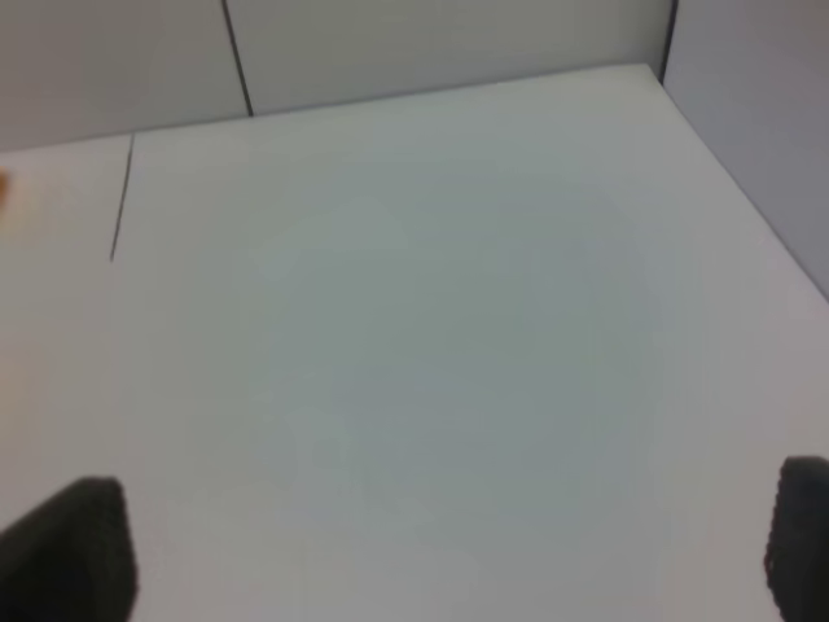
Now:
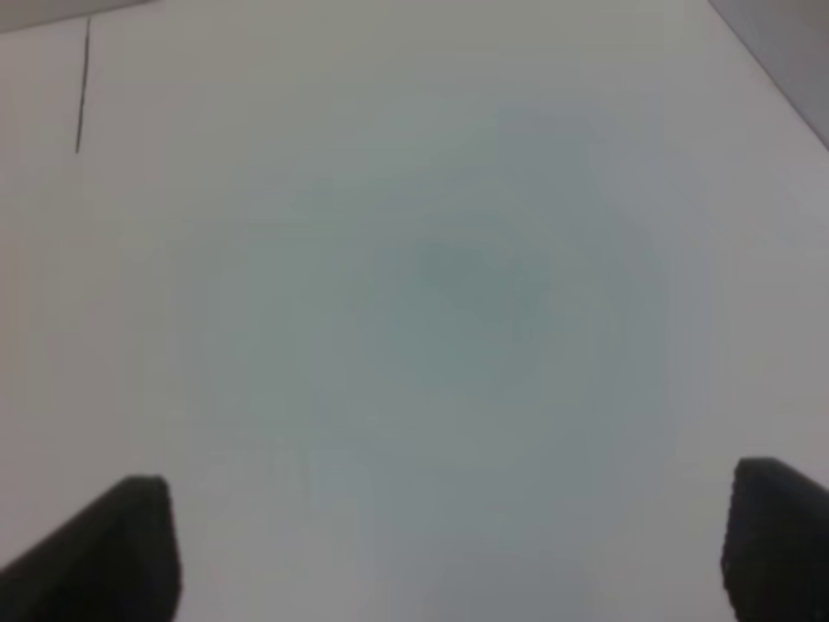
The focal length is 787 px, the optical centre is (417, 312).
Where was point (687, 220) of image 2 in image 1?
[687, 352]
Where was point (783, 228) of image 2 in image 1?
[779, 365]
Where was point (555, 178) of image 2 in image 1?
[561, 303]
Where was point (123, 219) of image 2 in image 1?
[148, 322]
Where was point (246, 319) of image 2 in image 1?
[259, 425]
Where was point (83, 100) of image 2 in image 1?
[120, 206]
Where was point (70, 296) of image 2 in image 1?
[91, 394]
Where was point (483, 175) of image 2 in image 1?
[493, 297]
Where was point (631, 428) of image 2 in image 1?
[629, 557]
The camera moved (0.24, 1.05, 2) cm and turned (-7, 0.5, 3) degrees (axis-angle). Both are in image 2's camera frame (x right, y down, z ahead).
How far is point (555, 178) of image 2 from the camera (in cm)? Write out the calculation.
Same point in image 1: (561, 303)
Lens distortion: small
Without the rotation = (561, 303) rotated by (7, -0.5, -3) degrees = (552, 199)
Parallax in y = 199 - 178 = 21 px
Pixels from centre = 199 - 312 = -113 px
Depth = (focal length · move down - pixels from centre · move ahead) / parallax = (787 · 1.05 - (-113) · 2) / 21 = (826.35 - (-226)) / 21 = 1052.35 / 21 = 50.1 cm
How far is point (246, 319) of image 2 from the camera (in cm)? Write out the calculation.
Same point in image 1: (259, 425)
Lens distortion: small
Without the rotation = (259, 425) rotated by (7, -0.5, -3) degrees = (257, 336)
Parallax in y = 336 - 319 = 17 px
Pixels from centre = 336 - 312 = 24 px
Depth = (focal length · move down - pixels from centre · move ahead) / parallax = (787 · 1.05 - 24 · 2) / 17 = (826.35 - 48) / 17 = 778.35 / 17 = 45.8 cm
